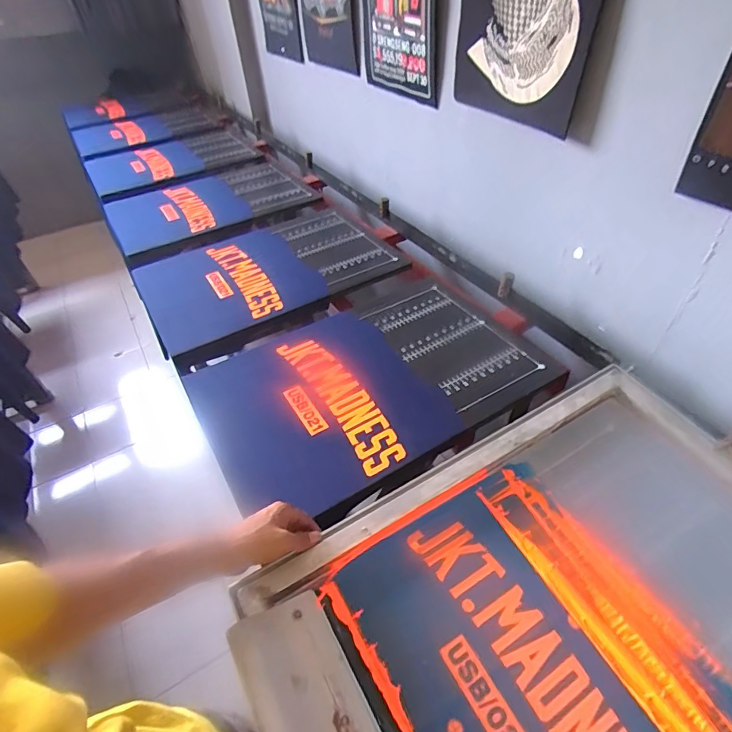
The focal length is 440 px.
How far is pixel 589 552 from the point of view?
0.558m

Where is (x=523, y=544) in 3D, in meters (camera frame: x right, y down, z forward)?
(0.198, 0.225, 0.555)

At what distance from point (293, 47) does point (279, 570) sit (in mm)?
1608

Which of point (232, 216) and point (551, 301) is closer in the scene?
point (551, 301)

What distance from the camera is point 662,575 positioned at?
0.548 meters

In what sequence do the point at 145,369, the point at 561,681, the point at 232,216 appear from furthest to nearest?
the point at 145,369
the point at 232,216
the point at 561,681

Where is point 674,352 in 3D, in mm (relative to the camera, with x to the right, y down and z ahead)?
(541, -23, 770)

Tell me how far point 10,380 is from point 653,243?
68.48 inches

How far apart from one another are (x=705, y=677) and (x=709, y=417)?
0.459 metres

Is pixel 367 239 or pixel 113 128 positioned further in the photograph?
pixel 113 128

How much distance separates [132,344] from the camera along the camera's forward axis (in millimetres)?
2063

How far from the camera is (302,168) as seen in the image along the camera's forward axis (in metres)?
1.465

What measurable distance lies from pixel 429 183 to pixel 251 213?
1.770 ft

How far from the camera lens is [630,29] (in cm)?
61.8

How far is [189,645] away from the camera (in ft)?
3.701

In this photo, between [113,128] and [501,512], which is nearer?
[501,512]

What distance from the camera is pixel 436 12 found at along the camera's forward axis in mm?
900

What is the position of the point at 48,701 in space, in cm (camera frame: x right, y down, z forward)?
(-17.9, 18.9, 24.8)

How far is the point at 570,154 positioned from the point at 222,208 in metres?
1.009

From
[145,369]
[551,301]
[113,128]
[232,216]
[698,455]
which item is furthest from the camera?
[145,369]

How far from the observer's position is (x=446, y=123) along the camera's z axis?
3.375ft

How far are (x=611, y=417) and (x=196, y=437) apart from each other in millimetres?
2041

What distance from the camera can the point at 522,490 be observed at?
60.4 cm
